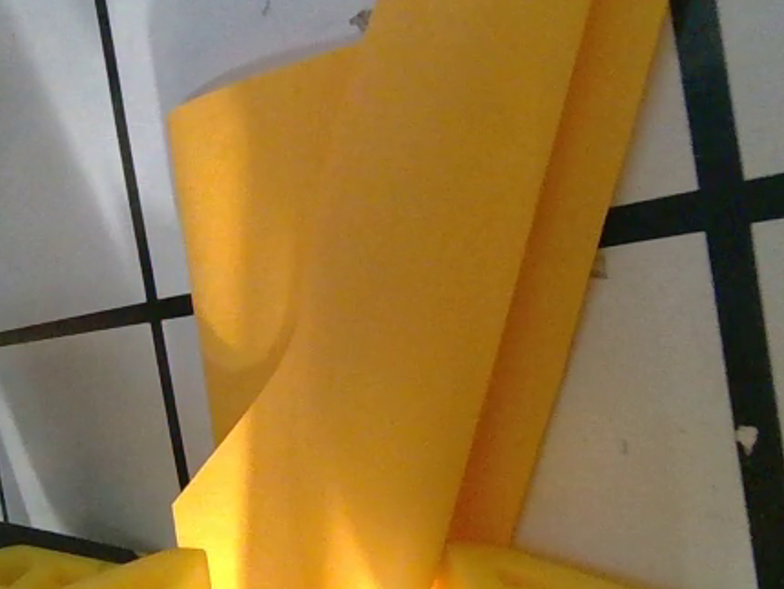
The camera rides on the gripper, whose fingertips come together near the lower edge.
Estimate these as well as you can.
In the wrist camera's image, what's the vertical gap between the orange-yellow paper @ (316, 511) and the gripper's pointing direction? A correction of 5 millimetres up.
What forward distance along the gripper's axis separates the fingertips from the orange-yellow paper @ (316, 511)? 8 millimetres from the fingertips.
